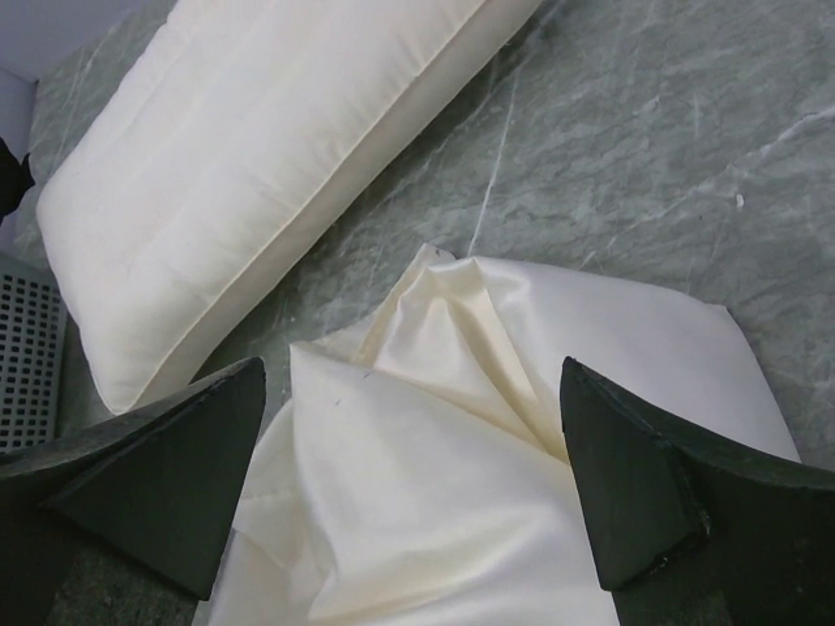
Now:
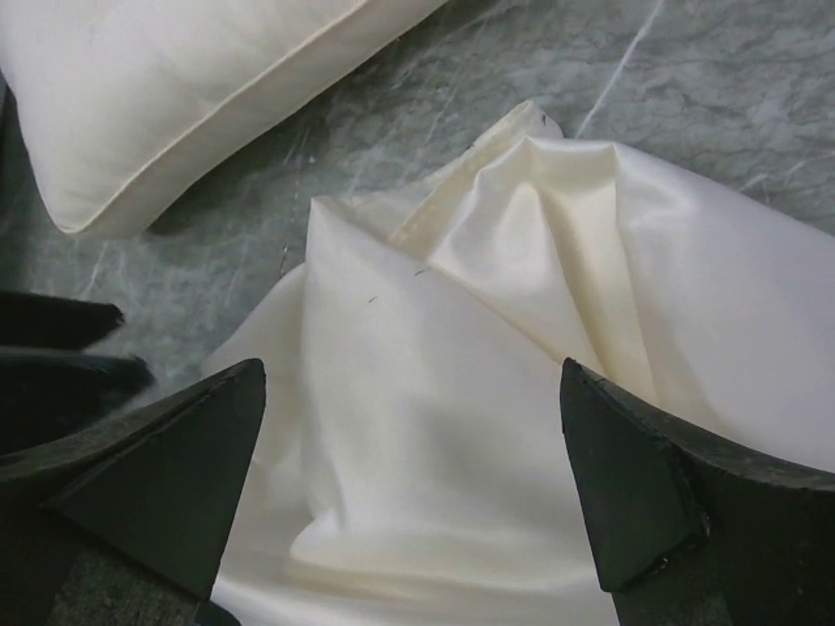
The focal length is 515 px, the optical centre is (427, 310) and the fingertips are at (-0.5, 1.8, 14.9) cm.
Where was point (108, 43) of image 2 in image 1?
[139, 273]
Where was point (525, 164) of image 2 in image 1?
[431, 285]
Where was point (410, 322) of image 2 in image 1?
[365, 411]
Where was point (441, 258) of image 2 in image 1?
[382, 362]
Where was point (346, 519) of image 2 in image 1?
[340, 574]
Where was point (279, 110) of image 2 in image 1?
[261, 290]
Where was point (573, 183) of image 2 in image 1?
[466, 289]
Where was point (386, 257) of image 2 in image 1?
[346, 371]
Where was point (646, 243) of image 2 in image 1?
[510, 317]
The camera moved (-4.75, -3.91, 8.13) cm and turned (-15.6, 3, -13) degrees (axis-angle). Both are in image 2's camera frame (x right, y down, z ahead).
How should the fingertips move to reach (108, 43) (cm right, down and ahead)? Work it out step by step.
Match in image 1: (139, 273)
Lens distortion: small
Without the rotation = (139, 273) rotated by (15.6, -3, 13) degrees = (112, 46)
Shift in x = 112 − 108 = 4 px, too small to triangulate
Depth by eye ≈ 27.1 cm
Right of the camera ≈ -17.0 cm
Down from the camera ≈ -14.3 cm
Offset = (right, down, depth) − fingertips = (-17.0, -14.3, 27.1) − (-0.5, 1.8, 14.9) = (-16.5, -16.1, 12.2) cm
Between the fingers? no
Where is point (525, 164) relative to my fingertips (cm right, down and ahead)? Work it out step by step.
Match in image 1: (431, 285)
Lens distortion: small
Without the rotation = (431, 285) rotated by (15.6, -3, 13) degrees = (426, 139)
Shift in x = 426 − 525 = -99 px
Pixels from centre = 426 − 427 = -1 px
Depth = (focal length × move right − pixels from centre × move ahead) / shift = (515 × (-4.75) − (-1) × 8.13) / (-99) = (-2446.25 − (-8.13)) / (-99) = -2438.12 / (-99) = 24.6 cm
Right of the camera = (x − centre x) × depth / focal length = (525 − 427) × 24.6 / 515 = 4.7 cm
Down from the camera = (y − centre y) × depth / focal length = (164 − 310) × 24.6 / 515 = -7.0 cm
Offset = (right, down, depth) − fingertips = (4.7, -7.0, 24.6) − (-0.5, 1.8, 14.9) = (5.2, -8.8, 9.7) cm
Between the fingers? no
